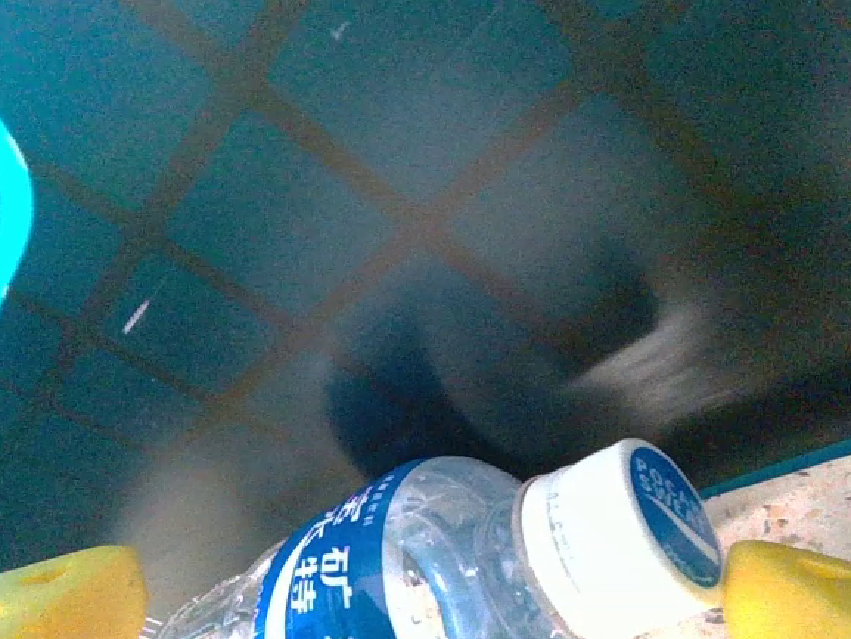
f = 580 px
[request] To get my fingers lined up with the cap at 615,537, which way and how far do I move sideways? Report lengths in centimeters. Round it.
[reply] 3cm to the right
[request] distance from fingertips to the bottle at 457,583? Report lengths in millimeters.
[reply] about 5mm
